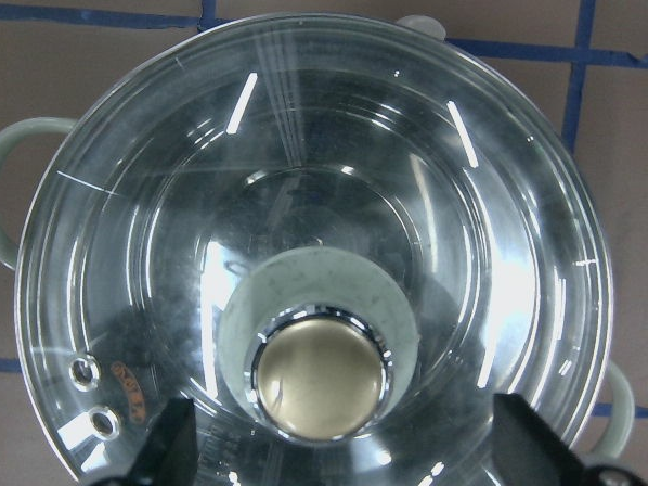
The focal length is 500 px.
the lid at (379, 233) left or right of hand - Right.
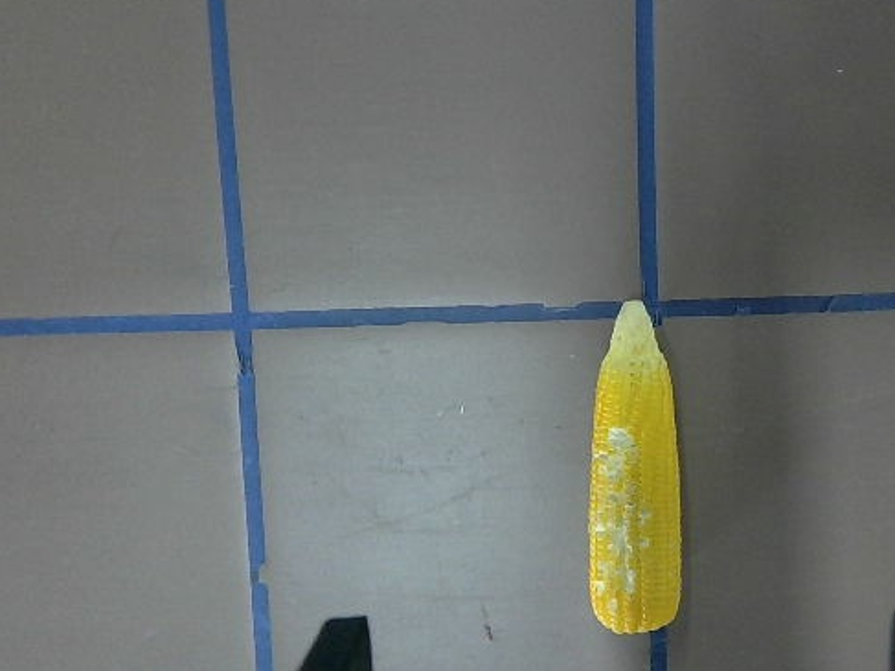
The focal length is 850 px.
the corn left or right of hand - Right.
